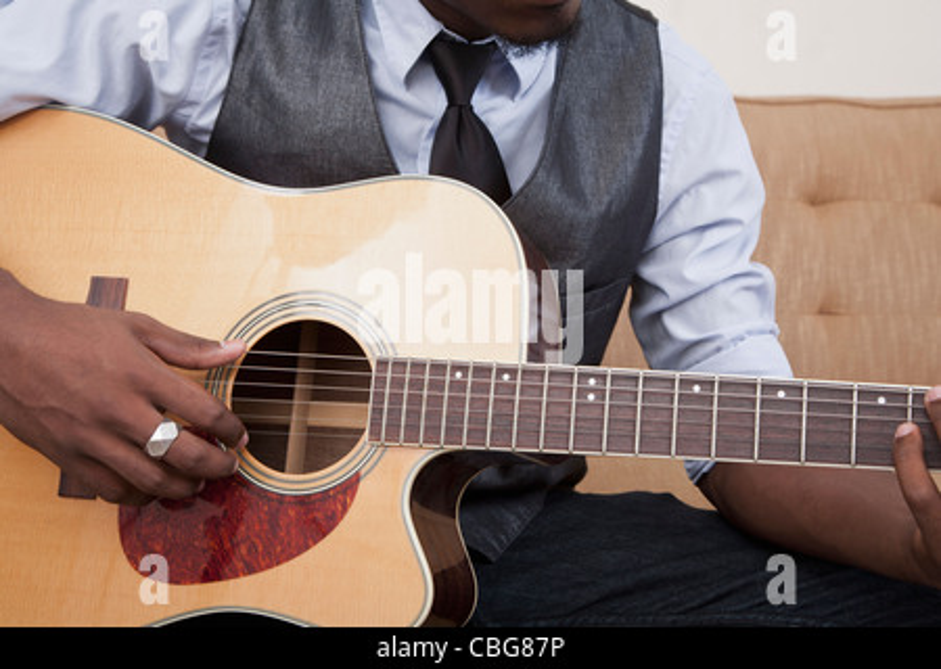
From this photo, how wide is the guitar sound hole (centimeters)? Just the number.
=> 10.3
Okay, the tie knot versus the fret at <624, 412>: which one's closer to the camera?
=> fret
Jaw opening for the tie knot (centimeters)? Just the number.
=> 3.9
